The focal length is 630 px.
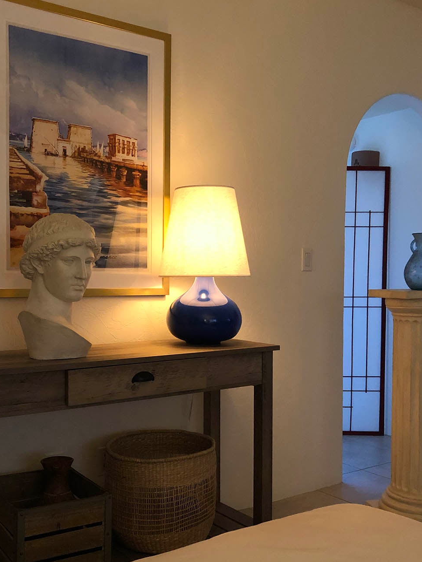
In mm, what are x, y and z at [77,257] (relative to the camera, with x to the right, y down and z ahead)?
(-420, -75, 1961)

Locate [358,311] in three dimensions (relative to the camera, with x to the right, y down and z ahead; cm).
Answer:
(101, 21, 436)

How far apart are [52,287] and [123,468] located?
2.31 ft

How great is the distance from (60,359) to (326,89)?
6.45ft

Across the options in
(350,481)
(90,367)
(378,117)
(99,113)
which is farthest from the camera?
(378,117)

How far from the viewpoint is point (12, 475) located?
2.15 meters

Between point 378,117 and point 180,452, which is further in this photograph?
point 378,117

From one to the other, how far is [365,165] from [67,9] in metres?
2.64

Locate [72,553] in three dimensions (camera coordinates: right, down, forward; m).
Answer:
(-0.43, 0.85, 1.93)

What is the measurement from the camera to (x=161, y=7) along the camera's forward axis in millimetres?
2555

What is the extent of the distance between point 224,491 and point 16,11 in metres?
2.10

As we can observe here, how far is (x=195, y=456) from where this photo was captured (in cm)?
224

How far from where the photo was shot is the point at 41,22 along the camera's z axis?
7.29 ft

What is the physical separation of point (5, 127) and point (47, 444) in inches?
45.1

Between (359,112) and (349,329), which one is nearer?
(359,112)

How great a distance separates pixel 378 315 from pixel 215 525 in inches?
90.2

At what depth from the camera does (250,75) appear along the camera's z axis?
9.33ft

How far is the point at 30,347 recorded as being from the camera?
193cm

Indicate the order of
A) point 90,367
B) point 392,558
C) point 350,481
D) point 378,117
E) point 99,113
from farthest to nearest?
point 378,117 → point 350,481 → point 99,113 → point 90,367 → point 392,558

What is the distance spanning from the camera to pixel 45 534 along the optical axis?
1879 mm

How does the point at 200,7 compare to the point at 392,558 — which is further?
the point at 200,7

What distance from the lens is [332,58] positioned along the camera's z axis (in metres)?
3.14

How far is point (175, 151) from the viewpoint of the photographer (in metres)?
2.62
